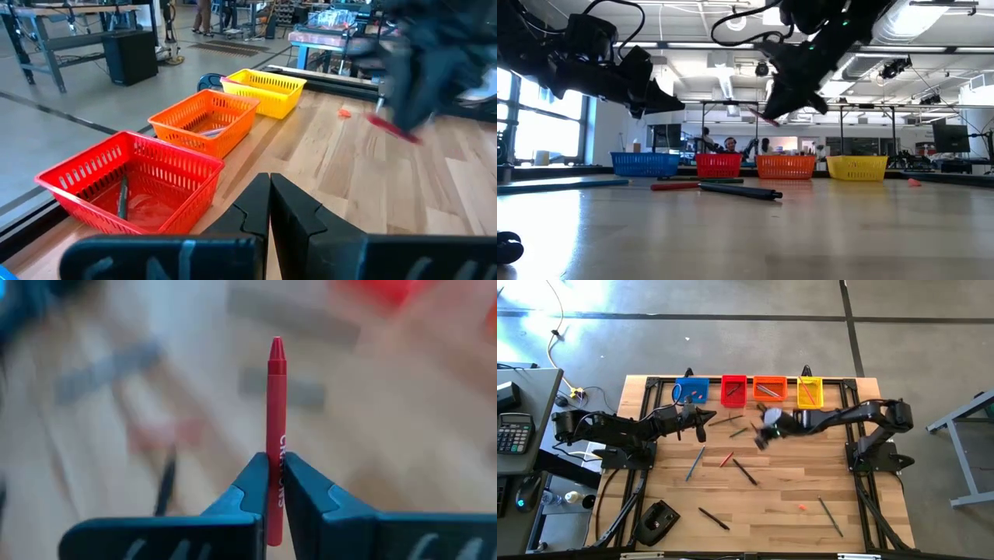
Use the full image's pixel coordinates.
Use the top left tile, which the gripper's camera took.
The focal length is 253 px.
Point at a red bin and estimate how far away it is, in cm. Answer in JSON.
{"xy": [132, 183], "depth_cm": 31.3}
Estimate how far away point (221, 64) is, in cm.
388.9
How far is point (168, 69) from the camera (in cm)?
370.4
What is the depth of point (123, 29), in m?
3.50
